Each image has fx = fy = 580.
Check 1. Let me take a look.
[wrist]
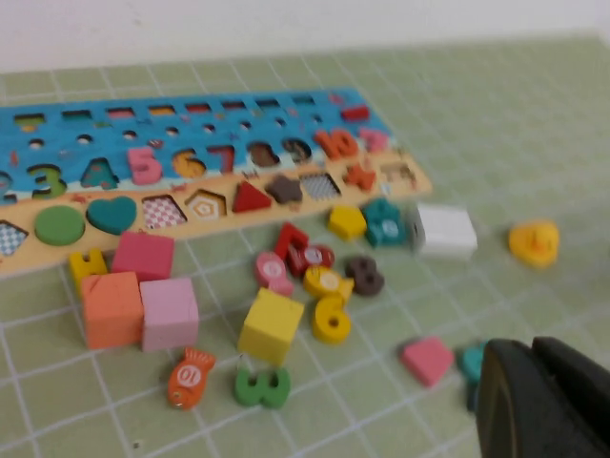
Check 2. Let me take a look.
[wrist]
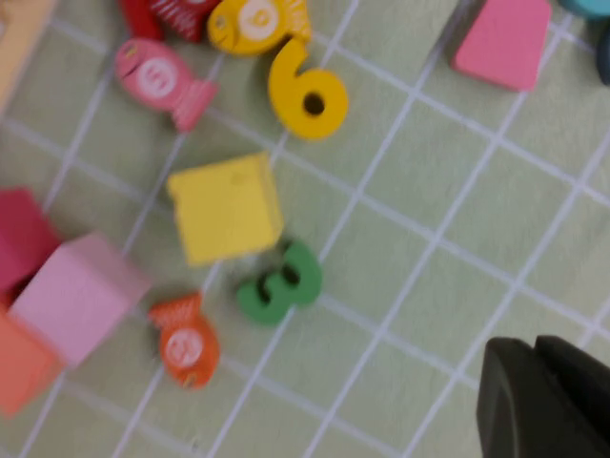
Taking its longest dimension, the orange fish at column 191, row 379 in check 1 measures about 4.0 cm.
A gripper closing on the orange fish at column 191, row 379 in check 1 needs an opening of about 2.3 cm.
